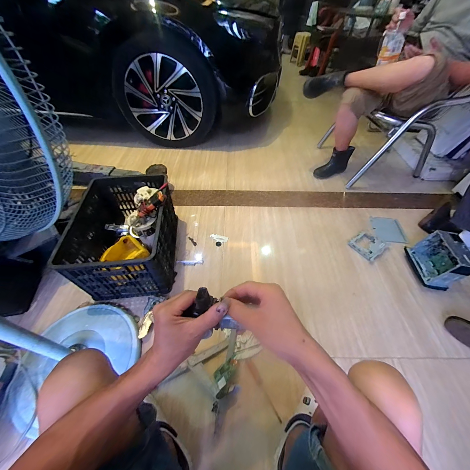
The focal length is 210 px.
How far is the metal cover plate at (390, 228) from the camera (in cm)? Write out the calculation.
Endpoints: (370, 217), (407, 243)
Physical size ≈ 24.4 cm
Apparent size = sqrt((407 - 370)^2 + (243 - 217)^2) = 45 px
Distance from the camera = focal length * physical size / apparent size = 210 * 24.4 / 45 = 113.9 cm
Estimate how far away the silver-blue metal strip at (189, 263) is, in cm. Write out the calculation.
Endpoints: (176, 263), (203, 262)
Physical size ≈ 12.9 cm
Apparent size = sqrt((203 - 176)^2 + (263 - 262)^2) = 27 px
Distance from the camera = focal length * physical size / apparent size = 210 * 12.9 / 27 = 100.3 cm
